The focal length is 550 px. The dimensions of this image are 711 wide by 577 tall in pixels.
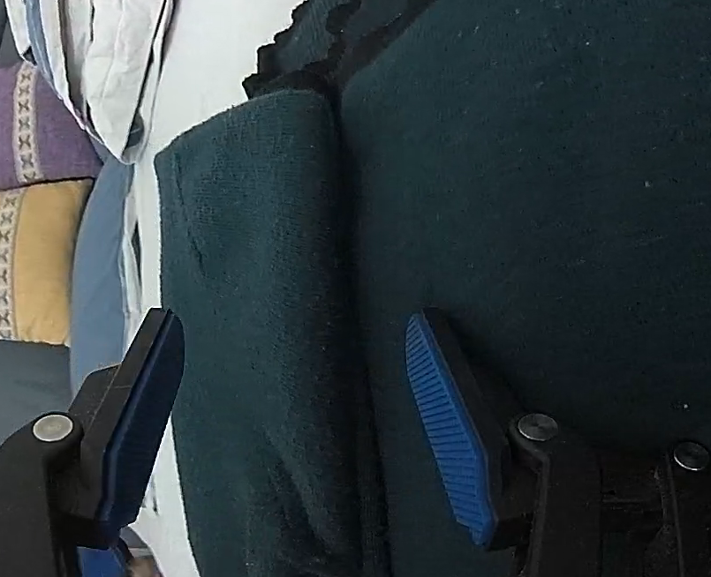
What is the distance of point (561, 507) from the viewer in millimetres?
70

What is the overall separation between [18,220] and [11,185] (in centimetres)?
14.3

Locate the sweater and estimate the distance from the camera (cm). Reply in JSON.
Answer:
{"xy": [707, 144], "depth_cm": 7.2}

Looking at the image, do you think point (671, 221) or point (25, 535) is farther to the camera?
point (671, 221)

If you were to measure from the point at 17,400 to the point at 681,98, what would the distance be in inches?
74.44

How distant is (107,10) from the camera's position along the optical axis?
2.212ft

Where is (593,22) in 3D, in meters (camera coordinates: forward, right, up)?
(0.086, 0.045, 0.046)

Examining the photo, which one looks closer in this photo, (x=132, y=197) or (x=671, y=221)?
(x=671, y=221)

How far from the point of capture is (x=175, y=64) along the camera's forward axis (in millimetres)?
619

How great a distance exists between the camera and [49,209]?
4.672ft

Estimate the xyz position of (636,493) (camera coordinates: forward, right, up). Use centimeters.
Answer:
(7.5, 4.4, -3.4)

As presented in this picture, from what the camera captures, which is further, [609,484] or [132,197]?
[132,197]

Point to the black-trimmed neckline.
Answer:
(336,3)

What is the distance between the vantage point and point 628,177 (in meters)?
0.087

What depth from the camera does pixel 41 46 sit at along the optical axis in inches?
32.45

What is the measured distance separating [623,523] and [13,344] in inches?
72.73

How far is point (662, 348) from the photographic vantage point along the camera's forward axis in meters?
0.086

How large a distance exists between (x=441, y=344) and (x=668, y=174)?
55mm

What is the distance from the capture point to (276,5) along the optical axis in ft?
0.892
